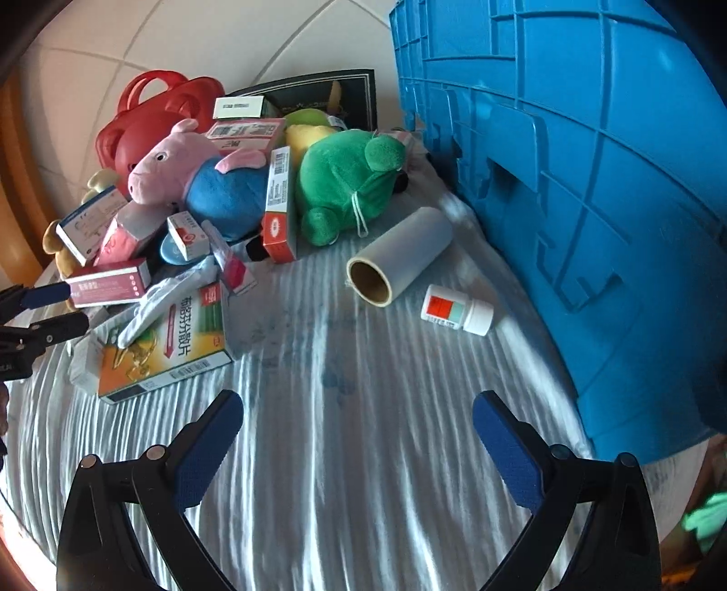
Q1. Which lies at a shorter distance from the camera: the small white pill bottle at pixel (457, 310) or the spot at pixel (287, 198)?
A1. the small white pill bottle at pixel (457, 310)

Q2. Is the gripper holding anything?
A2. No, the gripper's jaws are open and empty.

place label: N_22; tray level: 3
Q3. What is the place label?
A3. The place label is N_22.

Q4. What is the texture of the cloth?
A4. The cloth is silvery and shiny with many wrinkled, ridged folds.

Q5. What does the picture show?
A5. A robot gripper is open over a silvery cloth with medicine boxes, plush toys, a cardboard tube and a white pill bottle, beside a large blue plastic crate.

